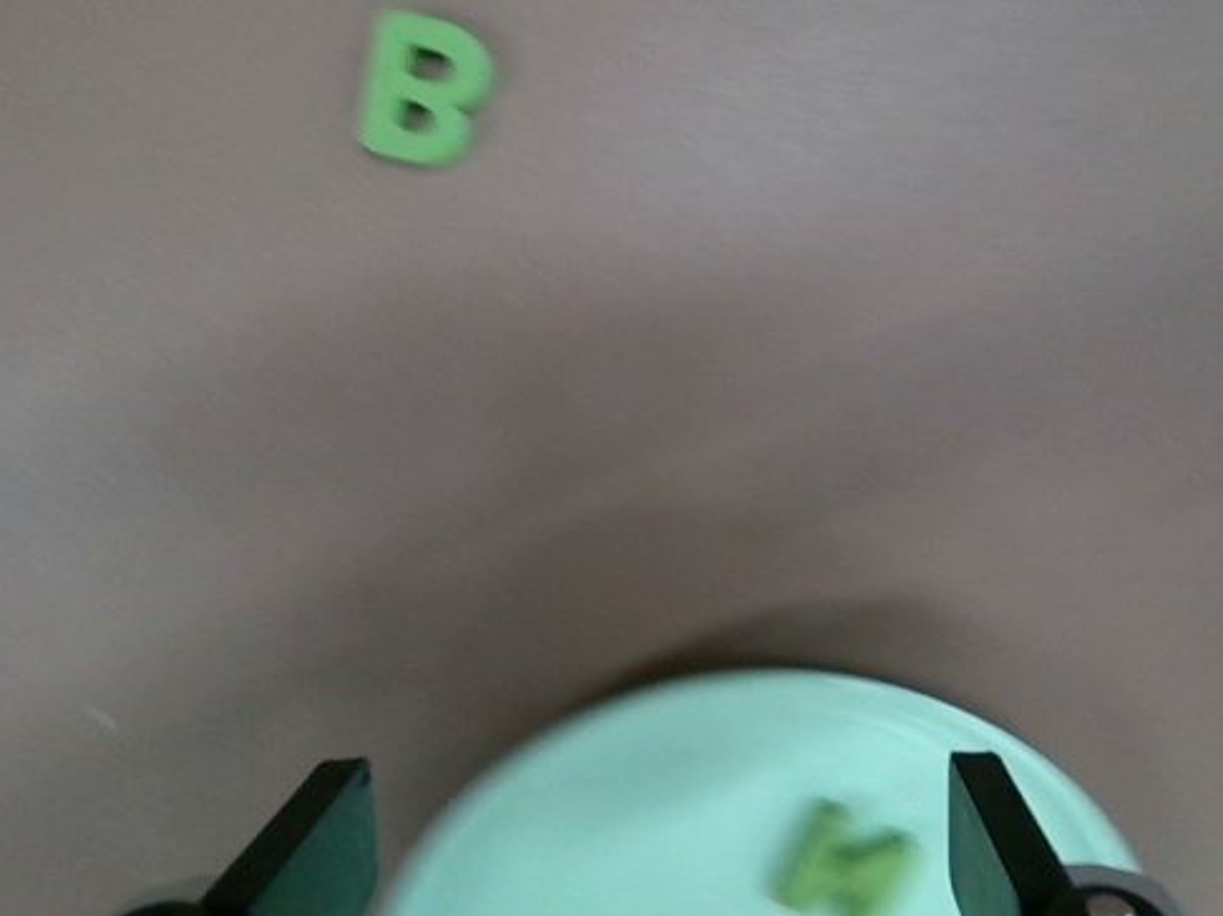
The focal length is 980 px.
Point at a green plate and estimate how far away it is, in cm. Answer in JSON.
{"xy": [605, 879], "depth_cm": 25.3}
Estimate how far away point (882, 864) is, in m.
0.254
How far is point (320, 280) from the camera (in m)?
0.227
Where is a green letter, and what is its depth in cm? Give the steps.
Location: (413, 111)
Edges: (413, 161), (441, 20)
Apparent size = sqrt((441 - 413)^2 + (161 - 20)^2) = 144 px
Actual size ≈ 3.1 cm
Depth = focal length * actual size / apparent size = 980 * 3.1 / 144 = 21.1 cm
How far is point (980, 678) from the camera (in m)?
0.252
